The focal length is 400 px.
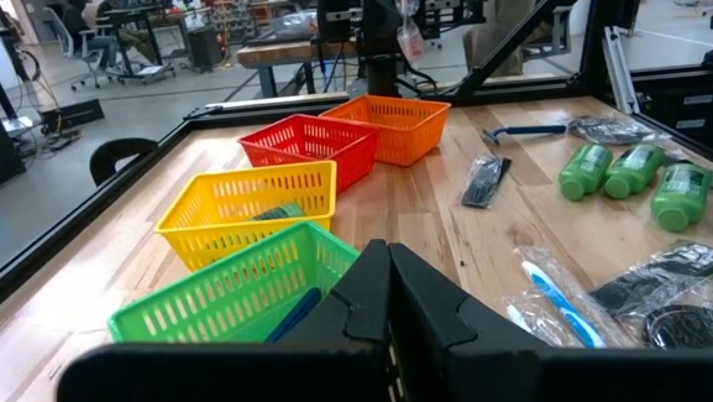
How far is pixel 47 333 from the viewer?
351mm

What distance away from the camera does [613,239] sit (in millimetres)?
391

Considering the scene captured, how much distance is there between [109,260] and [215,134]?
0.424 m

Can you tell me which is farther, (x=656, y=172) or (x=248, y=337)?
(x=656, y=172)

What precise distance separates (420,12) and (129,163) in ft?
1.712

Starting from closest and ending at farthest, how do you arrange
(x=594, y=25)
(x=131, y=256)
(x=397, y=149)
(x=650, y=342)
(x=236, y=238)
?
(x=650, y=342)
(x=236, y=238)
(x=131, y=256)
(x=397, y=149)
(x=594, y=25)

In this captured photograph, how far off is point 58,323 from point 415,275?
0.411m

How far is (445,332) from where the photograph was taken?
0.203ft

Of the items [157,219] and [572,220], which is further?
[157,219]

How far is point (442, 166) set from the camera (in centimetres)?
56.9

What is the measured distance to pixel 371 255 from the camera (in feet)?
0.315

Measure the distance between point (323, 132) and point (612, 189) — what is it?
1.283 ft

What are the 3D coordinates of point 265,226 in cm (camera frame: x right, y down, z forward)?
(-8.2, 2.3, 36.0)

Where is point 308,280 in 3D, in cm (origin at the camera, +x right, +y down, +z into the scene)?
(-4.3, 6.9, 35.2)

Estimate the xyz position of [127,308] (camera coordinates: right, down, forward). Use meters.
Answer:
(-0.153, 0.072, 0.265)

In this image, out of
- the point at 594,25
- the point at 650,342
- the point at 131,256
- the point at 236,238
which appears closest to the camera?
the point at 650,342

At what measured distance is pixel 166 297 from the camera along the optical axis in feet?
0.917

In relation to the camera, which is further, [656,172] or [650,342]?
[656,172]

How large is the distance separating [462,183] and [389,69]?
287 millimetres

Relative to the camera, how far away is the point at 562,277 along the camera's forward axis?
0.350 m

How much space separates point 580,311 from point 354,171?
12.55 inches

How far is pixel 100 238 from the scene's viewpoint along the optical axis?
0.495 meters

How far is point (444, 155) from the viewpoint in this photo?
60.3 centimetres
